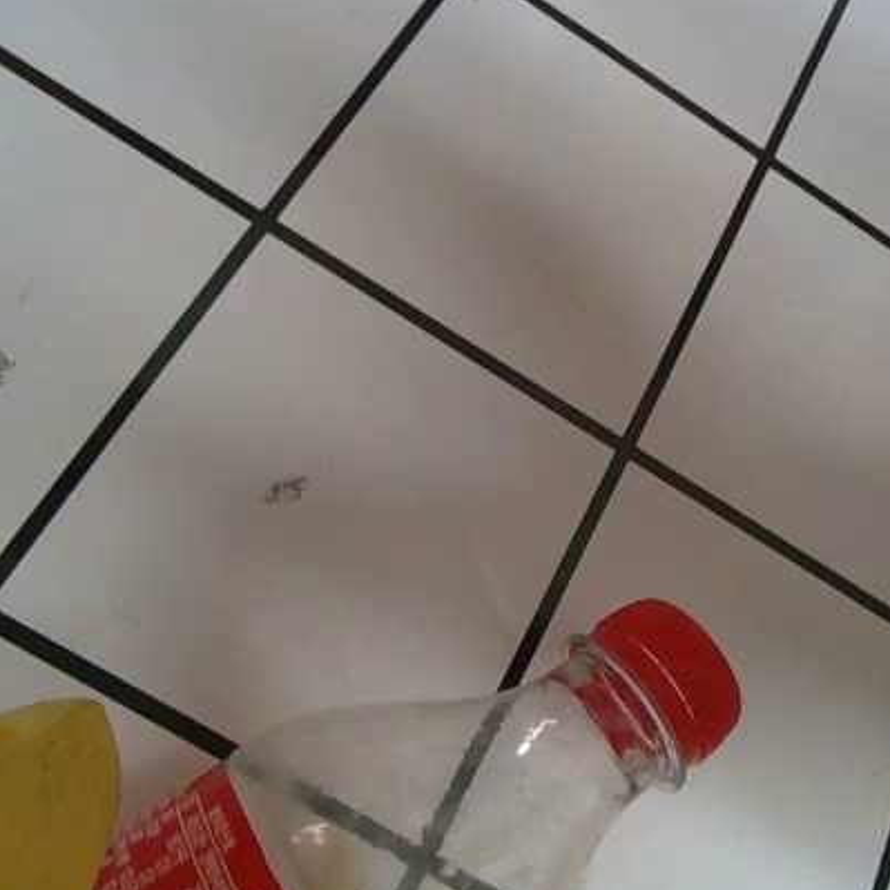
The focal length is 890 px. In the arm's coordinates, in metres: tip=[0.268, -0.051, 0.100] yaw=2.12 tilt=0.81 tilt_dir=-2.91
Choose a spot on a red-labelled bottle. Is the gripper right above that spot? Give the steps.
Red-labelled bottle: at (431, 799)
Spot straight below the gripper: (360, 721)
Error right in the image ≈ 0.015 m
Error up in the image ≈ -0.015 m
Image right, in the arm's axes = (cos(yaw), sin(yaw)) = (cos(2.12), sin(2.12)) = (-0.522, 0.853)
Image up, in the arm's axes = (-sin(yaw), cos(yaw)) = (-0.853, -0.522)
Move = error right × image right + error up × image up = 0.015 × (-0.522, 0.853) + (-0.015) × (-0.853, -0.522) = (0.005, 0.021) m
Target = tip + move = (0.268, -0.051) + (0.005, 0.021) = (0.273, -0.030) m
Length of the move = √(0.005² + 0.021²) = 0.022 m
Lined up (within 0.02 m)? 0.022 ≥ 0.02, so no
